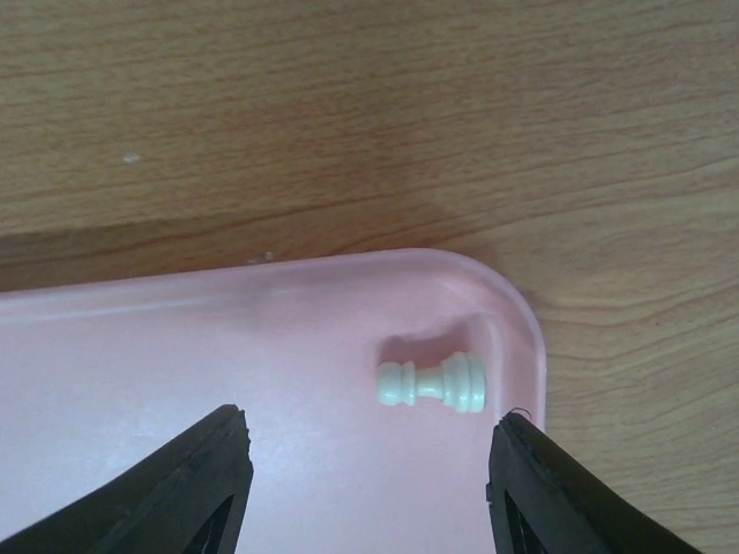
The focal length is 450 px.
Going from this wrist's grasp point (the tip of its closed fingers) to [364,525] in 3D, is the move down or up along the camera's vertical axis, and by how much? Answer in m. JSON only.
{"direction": "down", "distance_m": 0.043}

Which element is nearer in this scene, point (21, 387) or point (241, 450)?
point (241, 450)

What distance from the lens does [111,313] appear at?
11.2cm

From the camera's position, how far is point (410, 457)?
0.132 meters

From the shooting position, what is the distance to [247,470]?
0.308ft

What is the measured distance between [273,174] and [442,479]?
0.101 m

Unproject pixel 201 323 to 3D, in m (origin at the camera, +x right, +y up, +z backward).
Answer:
(-0.043, -0.012, -0.115)

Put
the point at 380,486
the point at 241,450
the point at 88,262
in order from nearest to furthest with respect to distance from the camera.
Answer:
the point at 241,450 → the point at 88,262 → the point at 380,486

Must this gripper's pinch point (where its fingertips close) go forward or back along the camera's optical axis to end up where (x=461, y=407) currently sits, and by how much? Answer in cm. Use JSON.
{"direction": "forward", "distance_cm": 2.0}

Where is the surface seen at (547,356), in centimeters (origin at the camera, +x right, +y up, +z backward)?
(5.2, -2.3, -13.1)

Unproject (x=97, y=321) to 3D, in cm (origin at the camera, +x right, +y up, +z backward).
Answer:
(-6.8, -1.1, -11.2)

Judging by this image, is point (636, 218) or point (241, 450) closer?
point (241, 450)

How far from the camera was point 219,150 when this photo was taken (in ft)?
0.350

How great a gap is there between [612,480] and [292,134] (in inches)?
5.70

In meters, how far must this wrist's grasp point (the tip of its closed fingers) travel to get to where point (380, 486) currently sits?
0.048

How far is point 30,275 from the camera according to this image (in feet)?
0.361

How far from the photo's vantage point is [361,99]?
0.351 feet

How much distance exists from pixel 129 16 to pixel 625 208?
12.9 centimetres

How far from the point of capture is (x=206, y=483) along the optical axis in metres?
0.072

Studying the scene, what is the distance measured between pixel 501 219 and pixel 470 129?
0.024 m

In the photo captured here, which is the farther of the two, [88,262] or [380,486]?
[380,486]

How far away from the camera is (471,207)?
0.117 m

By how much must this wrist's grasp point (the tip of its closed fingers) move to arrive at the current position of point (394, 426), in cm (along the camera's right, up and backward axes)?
(0.6, -0.9, -3.4)

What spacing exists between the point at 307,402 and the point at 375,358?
23mm

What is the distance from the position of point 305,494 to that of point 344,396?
34 mm

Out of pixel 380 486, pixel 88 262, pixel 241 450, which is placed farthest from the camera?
pixel 380 486

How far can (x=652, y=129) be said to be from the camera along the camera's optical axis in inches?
4.55
